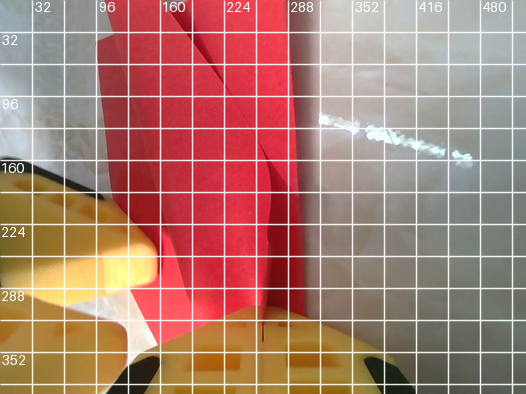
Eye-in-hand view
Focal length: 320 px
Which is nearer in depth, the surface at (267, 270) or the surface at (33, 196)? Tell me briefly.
The surface at (267, 270) is nearer.

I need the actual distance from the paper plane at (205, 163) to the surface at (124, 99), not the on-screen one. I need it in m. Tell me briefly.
About 0.047 m.

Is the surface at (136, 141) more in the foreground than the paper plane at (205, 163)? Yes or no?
no

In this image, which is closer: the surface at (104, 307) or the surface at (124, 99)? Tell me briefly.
It looks like the surface at (124, 99) is nearer.

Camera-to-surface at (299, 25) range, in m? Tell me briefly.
The depth is 0.073 m.

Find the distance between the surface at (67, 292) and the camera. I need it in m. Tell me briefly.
0.109 m, roughly.

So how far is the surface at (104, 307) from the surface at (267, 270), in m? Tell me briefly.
About 0.116 m.

